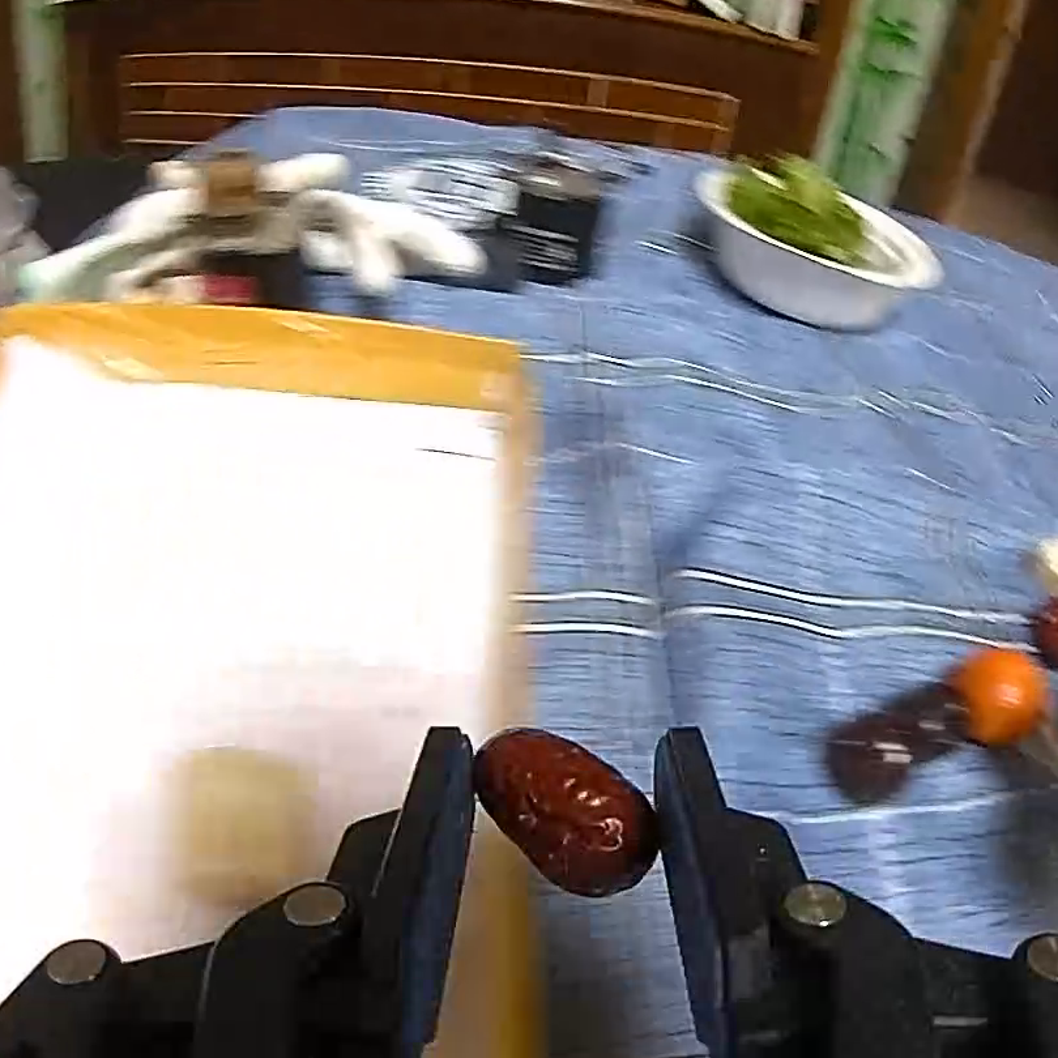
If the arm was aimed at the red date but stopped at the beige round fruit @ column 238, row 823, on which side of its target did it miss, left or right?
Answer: Left
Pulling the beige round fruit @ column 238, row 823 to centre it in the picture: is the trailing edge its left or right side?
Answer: Left
